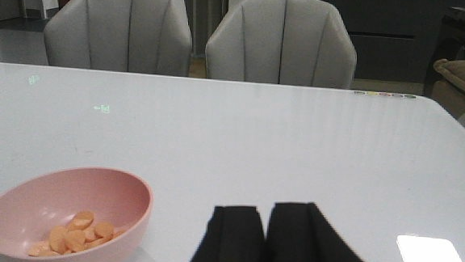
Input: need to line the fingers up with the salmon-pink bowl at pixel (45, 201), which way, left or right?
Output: left
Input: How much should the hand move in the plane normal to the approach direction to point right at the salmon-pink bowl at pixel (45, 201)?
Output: 20.1 cm left / 12.6 cm down
